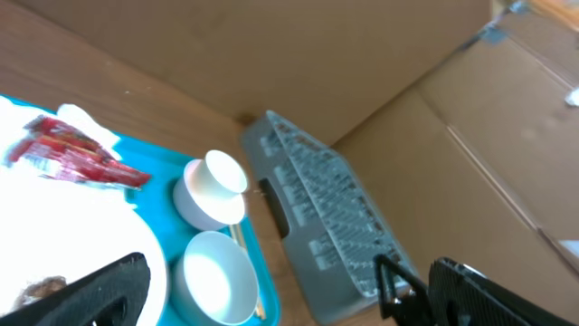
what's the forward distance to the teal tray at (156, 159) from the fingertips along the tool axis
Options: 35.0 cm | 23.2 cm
35.0 cm
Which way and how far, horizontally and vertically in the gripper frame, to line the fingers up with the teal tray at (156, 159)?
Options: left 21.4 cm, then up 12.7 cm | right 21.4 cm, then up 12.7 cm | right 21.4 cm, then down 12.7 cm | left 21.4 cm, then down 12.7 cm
left 21.4 cm, then down 12.7 cm
